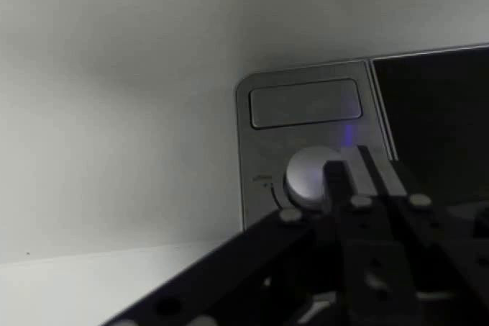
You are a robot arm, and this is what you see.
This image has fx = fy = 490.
Q: how far away is the round knob @ [306, 173] from the camera in this shot
Use centimeters. No need to be exact.
A: ~23 cm.
Q: how far away is the wide rectangular button @ [305, 103] from the camera in this shot
Use centimeters. No need to be exact.
A: ~27 cm.
Q: Please tell me how long the wide rectangular button @ [305, 103] is. Use centimeters. No need to be exact.
A: ~6 cm.
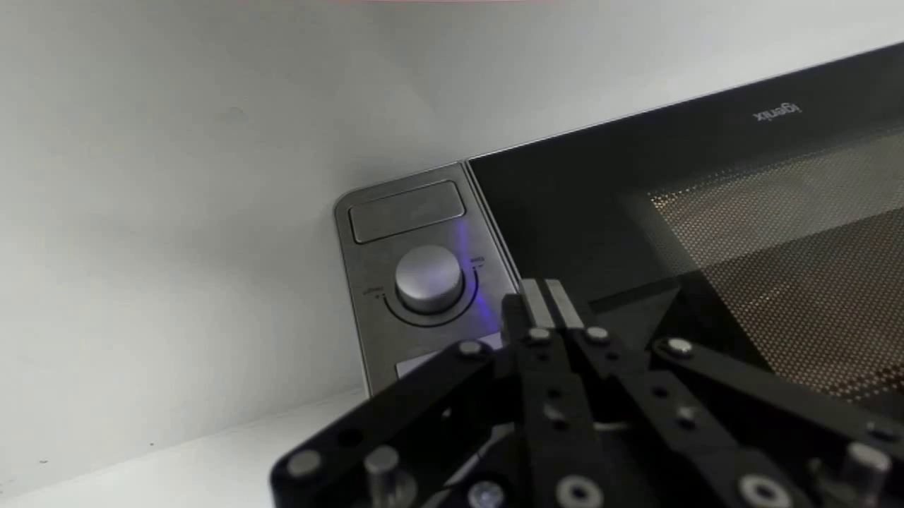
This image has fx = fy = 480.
Q: how far away is the flat rectangular button @ [407, 212] from the camera in this shot
Use centimeters. No need to be exact.
A: ~25 cm.
Q: how far away is the silver knob @ [429, 277] from the camera in this shot
Use centimeters. No need to be exact.
A: ~22 cm.
Q: Please tell me how long the flat rectangular button @ [407, 212] is. Use centimeters. No need to be exact.
A: ~6 cm.
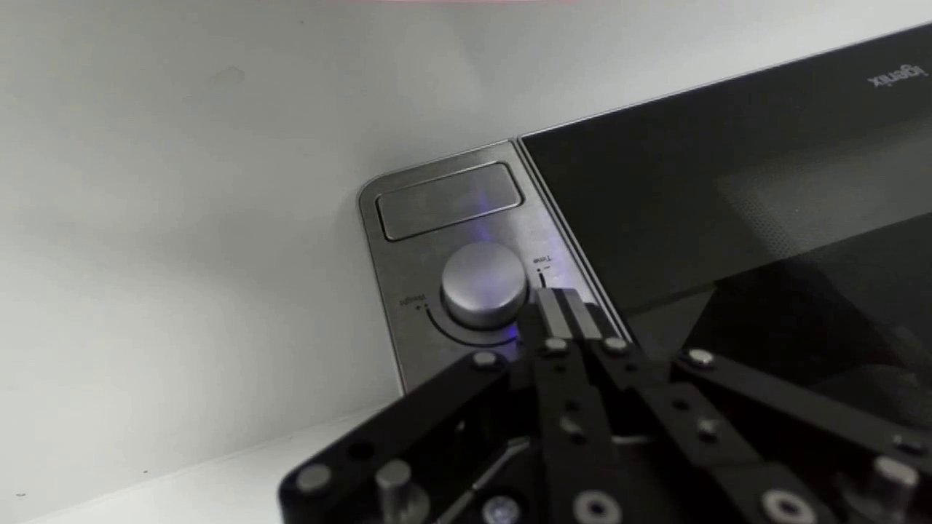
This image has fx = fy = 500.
Q: how far away is the rectangular button @ [449, 202] from the camera in this shot
Use centimeters. No need to be exact.
A: ~21 cm.
Q: how far away is the round silver knob @ [484, 284] from the camera in this shot
Use centimeters. No need to be exact.
A: ~17 cm.
Q: Please tell me how long the rectangular button @ [449, 202] is. Use centimeters. No need to be exact.
A: ~6 cm.
